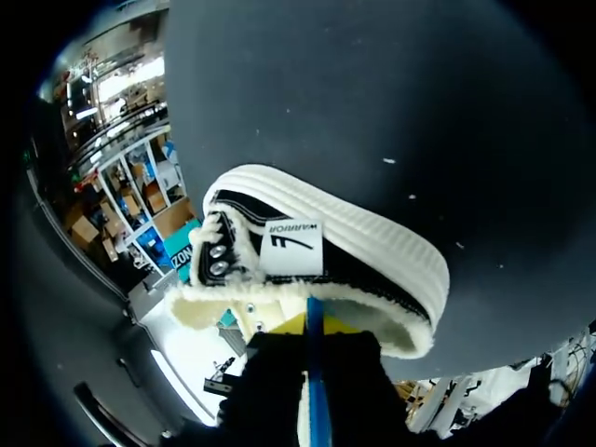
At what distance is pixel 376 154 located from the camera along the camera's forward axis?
0.095m

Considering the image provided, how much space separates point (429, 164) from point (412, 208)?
0.093 feet

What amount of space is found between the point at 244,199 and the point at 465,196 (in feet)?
0.495

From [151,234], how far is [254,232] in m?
3.513

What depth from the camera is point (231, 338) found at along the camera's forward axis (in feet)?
9.018

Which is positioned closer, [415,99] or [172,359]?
[415,99]

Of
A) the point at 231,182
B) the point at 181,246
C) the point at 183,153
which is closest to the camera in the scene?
the point at 231,182

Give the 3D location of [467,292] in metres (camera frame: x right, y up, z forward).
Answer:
(0.105, -0.037, 0.096)

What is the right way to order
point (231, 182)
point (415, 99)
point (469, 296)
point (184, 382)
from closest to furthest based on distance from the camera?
point (415, 99) < point (469, 296) < point (231, 182) < point (184, 382)

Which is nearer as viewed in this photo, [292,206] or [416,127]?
[416,127]

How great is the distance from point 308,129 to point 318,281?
0.309 ft

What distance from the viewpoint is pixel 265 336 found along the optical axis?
0.077 m

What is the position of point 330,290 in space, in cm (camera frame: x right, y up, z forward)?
(0.9, -2.5, 9.1)

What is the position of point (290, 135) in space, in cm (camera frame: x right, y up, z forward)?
(-1.5, 7.4, 12.7)

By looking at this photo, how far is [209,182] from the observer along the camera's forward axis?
29.2cm

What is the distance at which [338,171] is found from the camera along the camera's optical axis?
0.119m

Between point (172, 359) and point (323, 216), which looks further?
point (172, 359)

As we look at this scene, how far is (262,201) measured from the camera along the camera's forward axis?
141 millimetres

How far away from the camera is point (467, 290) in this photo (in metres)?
0.095

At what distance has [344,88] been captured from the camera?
8.1 centimetres

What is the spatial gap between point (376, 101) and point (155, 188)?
2992 mm

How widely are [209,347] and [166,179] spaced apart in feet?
9.380

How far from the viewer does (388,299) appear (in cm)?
8.5
